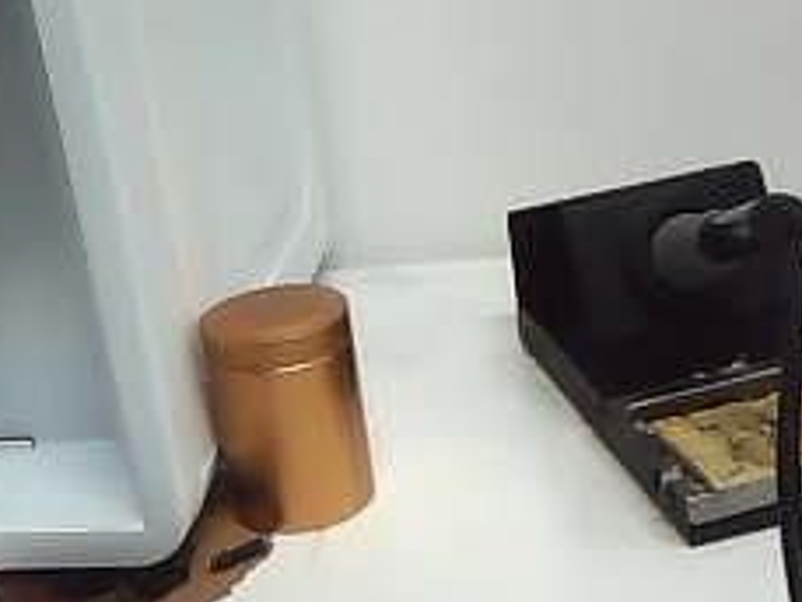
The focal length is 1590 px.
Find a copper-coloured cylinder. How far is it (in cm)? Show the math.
Location: (278, 344)
Opposite edges: (269, 288), (304, 530)
Span in the image = √((304 − 269)² + (530 − 288)²) = 245 px
Real span ≈ 7.5 cm
Depth = focal length × real span ÷ span in the image = 1590 × 7.5 ÷ 245 = 48.7 cm
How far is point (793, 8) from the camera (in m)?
0.619
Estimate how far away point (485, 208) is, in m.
0.672
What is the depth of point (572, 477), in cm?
49.4
